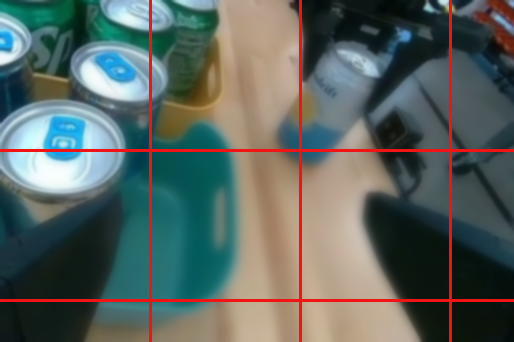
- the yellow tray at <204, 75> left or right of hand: Left
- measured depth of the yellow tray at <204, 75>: 0.382m
